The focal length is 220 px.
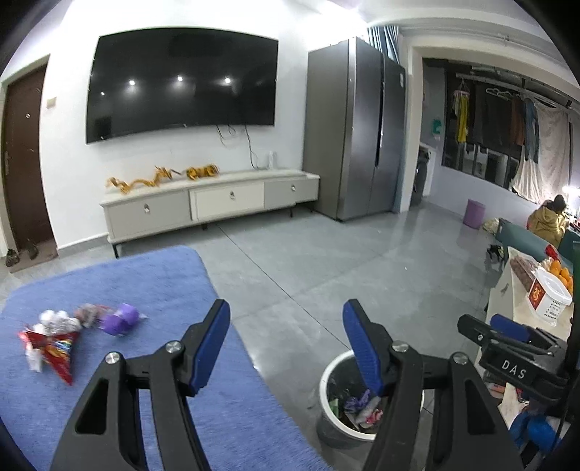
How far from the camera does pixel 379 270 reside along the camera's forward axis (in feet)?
4.282

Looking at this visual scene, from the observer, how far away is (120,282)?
33.7 cm

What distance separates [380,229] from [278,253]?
1074mm

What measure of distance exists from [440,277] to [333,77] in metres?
1.840

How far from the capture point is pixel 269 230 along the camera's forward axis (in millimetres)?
1767

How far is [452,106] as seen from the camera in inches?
87.39

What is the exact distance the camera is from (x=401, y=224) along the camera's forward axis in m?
2.134

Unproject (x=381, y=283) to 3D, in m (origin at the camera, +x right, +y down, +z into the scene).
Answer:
(0.546, 0.227, 1.182)

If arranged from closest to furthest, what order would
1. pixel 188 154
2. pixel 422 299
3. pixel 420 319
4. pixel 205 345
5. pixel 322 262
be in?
1. pixel 205 345
2. pixel 420 319
3. pixel 422 299
4. pixel 322 262
5. pixel 188 154

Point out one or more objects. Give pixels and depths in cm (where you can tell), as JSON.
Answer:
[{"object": "red snack wrapper", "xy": [54, 350]}, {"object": "purple wrapper", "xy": [120, 319], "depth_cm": 23.3}, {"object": "bin", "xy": [326, 384], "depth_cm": 40.2}, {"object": "blue cloth", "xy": [145, 275], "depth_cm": 36.8}]

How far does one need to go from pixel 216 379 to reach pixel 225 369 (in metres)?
0.018

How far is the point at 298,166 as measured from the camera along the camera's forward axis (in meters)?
2.191

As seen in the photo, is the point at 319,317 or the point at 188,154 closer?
the point at 319,317

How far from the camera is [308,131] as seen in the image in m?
2.000

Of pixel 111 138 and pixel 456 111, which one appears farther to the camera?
pixel 456 111

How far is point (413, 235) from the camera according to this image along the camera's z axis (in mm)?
1862

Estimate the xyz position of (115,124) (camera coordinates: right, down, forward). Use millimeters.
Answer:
(-1199, -833, 1036)

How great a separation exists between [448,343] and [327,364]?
0.594 m
